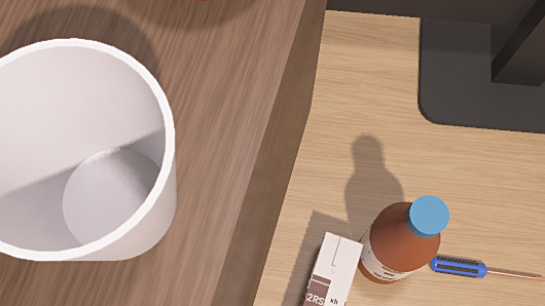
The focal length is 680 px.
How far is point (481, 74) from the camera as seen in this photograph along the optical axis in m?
0.783

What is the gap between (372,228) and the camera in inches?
23.90

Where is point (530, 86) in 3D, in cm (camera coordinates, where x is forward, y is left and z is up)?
(77.9, -29.7, 7.6)

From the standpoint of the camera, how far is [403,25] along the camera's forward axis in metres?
0.812

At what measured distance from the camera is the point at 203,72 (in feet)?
1.157

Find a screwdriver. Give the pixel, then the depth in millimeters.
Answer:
[470,268], 715 millimeters

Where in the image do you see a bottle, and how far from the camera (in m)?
[402,239], 0.560 m

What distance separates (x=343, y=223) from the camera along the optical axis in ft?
2.445

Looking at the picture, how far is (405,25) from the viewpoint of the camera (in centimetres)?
81.2

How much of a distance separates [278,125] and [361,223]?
0.359 m

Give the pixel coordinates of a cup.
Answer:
[63, 154]

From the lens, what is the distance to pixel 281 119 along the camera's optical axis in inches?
16.59

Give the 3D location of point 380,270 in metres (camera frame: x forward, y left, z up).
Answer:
(0.645, -0.102, -0.111)

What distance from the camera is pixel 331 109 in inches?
30.80
